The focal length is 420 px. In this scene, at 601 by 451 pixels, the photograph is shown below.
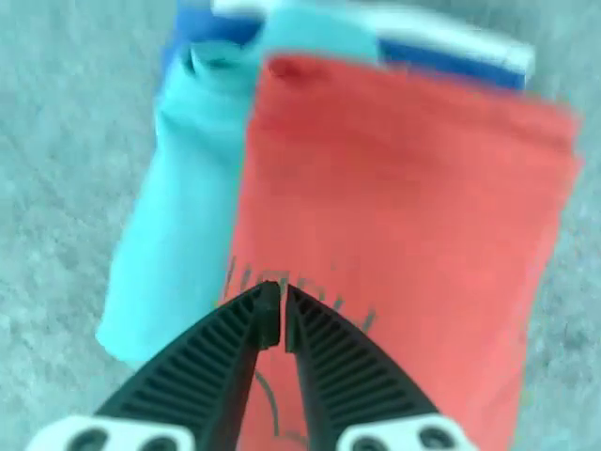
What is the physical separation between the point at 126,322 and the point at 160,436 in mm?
128

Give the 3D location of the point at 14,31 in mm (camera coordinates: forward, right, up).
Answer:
(194, -137, 90)

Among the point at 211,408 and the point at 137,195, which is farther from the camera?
the point at 137,195

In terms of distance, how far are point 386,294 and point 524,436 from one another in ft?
0.522

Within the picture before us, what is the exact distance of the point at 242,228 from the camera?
0.161m

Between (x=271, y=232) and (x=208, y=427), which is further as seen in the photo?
(x=271, y=232)

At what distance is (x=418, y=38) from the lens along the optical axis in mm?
186

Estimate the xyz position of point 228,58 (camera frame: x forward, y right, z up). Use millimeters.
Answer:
(143, -27, 56)

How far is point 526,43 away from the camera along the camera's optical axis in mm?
200

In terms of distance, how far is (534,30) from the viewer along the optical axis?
0.653 ft

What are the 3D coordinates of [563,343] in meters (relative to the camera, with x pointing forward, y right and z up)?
(0.235, 0.140, -0.065)

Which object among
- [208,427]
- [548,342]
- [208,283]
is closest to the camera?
[208,427]

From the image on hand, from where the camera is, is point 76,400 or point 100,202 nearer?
point 100,202

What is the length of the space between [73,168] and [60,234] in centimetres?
3.4

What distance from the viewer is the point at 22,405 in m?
0.237

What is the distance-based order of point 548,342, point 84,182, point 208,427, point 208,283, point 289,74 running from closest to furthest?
point 208,427 → point 289,74 → point 208,283 → point 84,182 → point 548,342

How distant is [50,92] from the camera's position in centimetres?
20.0

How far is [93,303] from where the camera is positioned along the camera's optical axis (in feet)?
0.733

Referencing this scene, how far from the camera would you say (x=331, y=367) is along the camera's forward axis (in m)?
0.096

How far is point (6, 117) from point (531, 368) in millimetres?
302

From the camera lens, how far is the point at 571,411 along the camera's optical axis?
0.803ft

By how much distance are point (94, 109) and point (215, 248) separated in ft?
0.322

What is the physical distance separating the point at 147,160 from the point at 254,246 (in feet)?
0.276
